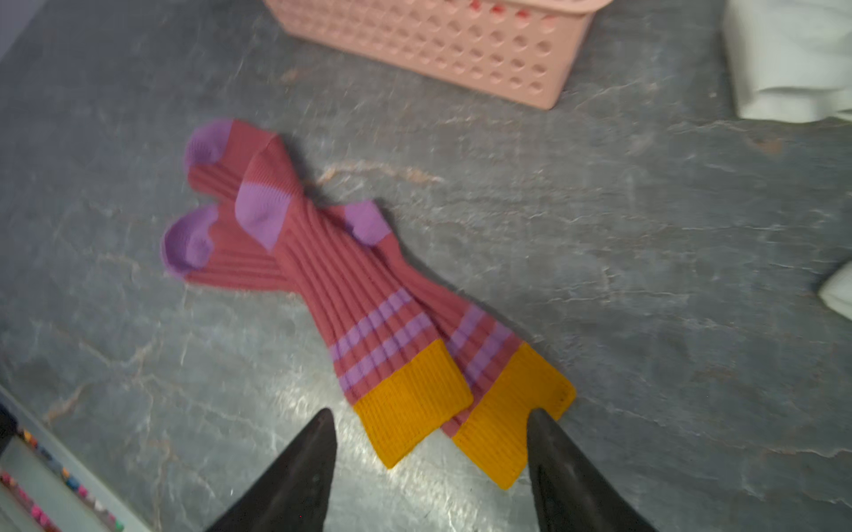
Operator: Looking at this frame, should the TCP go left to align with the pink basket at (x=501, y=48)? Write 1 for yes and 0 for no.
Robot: 0
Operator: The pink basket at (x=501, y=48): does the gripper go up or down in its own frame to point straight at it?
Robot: up
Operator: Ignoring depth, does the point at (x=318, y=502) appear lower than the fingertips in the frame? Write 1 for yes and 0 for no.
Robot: 1
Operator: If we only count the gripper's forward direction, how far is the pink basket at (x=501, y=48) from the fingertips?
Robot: ~16.8 centimeters
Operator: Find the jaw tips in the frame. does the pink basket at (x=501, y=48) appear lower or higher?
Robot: higher
